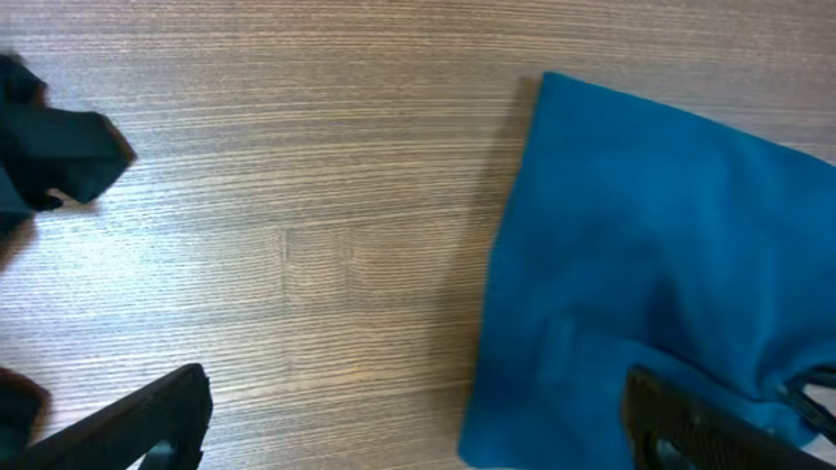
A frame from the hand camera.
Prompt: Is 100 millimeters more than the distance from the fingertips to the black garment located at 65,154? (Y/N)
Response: N.

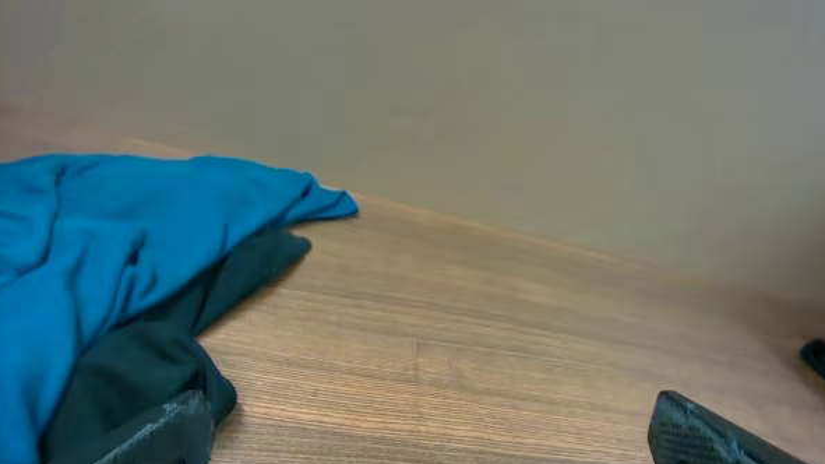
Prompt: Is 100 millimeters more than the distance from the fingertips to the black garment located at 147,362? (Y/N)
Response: N.

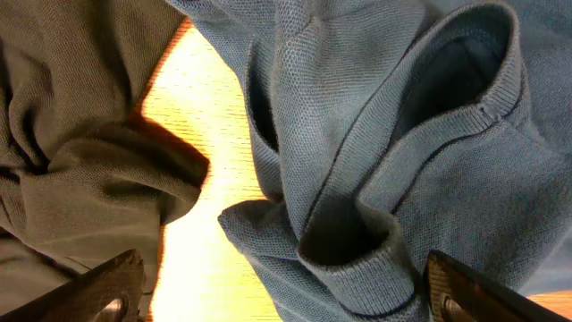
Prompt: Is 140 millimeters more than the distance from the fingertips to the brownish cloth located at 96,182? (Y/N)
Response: Y.

